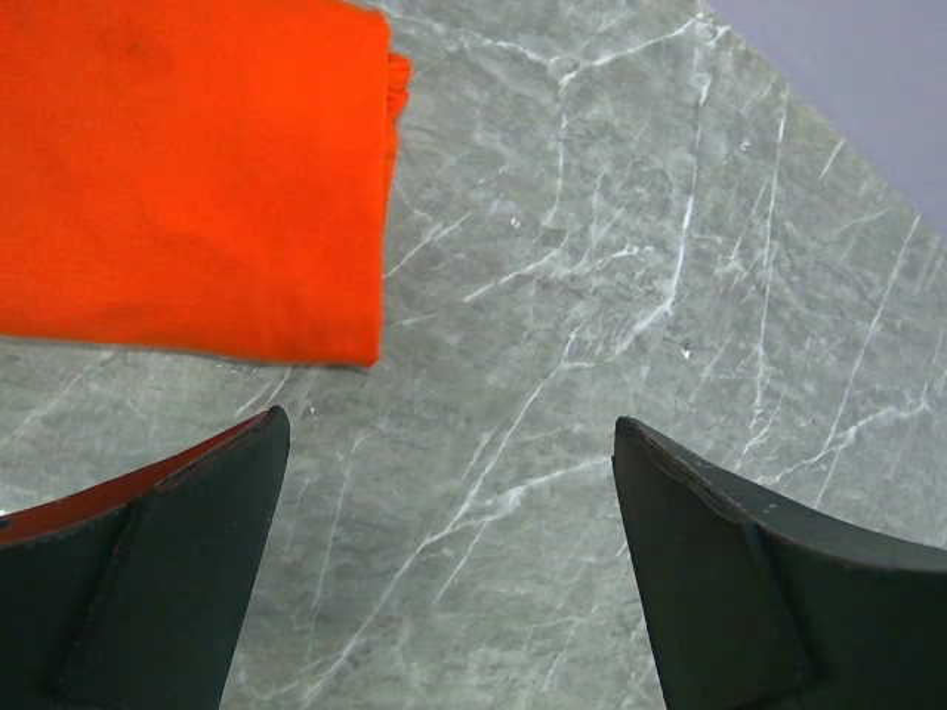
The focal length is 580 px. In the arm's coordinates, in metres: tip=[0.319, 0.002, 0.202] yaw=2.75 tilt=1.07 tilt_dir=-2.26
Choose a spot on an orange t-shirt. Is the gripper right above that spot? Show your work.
Orange t-shirt: pixel (199, 148)
Where the gripper would land: (295, 421)
Error right in the image: about -0.059 m
Error up in the image: about 0.126 m
Image right, in the arm's axes = (cos(yaw), sin(yaw)) = (cos(2.75), sin(2.75)) = (-0.924, 0.382)
Image up, in the arm's axes = (-sin(yaw), cos(yaw)) = (-0.382, -0.924)
Move = error right * image right + error up * image up = -0.059 * (-0.924, 0.382) + 0.126 * (-0.382, -0.924) = (0.006, -0.139) m
Goal = tip + move = (0.319, 0.002) + (0.006, -0.139) = (0.325, -0.137) m
Distance to move = sqrt(0.006^2 + (-0.139)^2) = 0.139 m
Lined up (within 0.02 m)? 0.139 >= 0.02, so no
